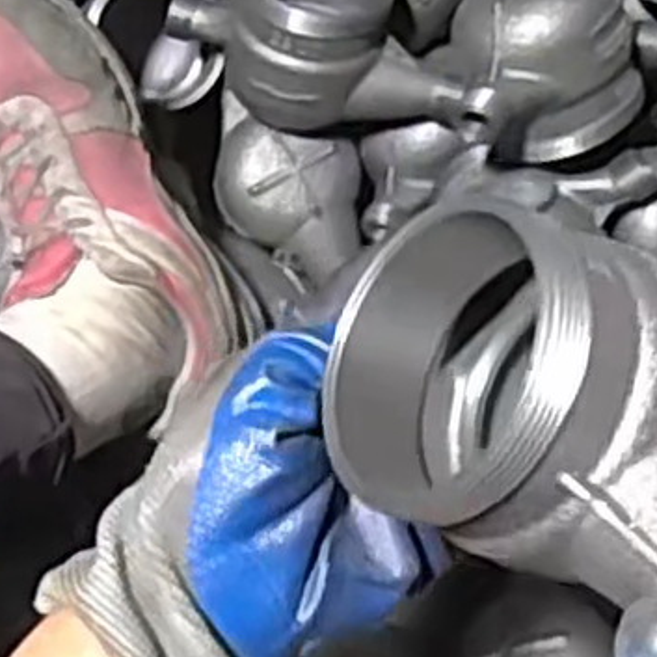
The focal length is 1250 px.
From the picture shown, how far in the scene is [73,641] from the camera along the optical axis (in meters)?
0.327

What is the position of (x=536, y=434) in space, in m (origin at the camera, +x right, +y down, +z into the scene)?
(0.043, 0.022, 0.270)

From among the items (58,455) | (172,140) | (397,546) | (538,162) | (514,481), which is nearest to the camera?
(514,481)

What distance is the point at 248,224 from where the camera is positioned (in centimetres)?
69.0

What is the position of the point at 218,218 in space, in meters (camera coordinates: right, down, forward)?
(-0.063, -0.062, 0.706)

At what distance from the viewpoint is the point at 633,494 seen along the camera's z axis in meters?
0.278

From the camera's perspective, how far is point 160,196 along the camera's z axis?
57.9 cm

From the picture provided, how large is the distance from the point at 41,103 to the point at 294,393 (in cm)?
27.2

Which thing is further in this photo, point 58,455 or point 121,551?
point 58,455

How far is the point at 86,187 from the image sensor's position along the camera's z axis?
54.5cm

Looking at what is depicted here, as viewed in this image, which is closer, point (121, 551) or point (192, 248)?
point (121, 551)

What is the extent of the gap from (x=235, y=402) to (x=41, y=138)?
0.862 feet

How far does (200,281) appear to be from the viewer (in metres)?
0.575

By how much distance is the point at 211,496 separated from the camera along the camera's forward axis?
331 millimetres

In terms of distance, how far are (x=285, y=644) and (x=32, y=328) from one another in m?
0.223

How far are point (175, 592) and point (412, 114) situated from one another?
38.8cm

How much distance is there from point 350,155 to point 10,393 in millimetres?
292

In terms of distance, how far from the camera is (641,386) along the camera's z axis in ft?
0.923

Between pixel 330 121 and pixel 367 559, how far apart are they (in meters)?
0.345

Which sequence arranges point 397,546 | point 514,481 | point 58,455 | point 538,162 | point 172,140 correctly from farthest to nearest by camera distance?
1. point 172,140
2. point 538,162
3. point 58,455
4. point 397,546
5. point 514,481

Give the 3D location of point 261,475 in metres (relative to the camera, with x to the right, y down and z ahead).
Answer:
(-0.018, 0.039, 0.330)

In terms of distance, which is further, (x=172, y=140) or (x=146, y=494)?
(x=172, y=140)

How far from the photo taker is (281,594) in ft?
1.096
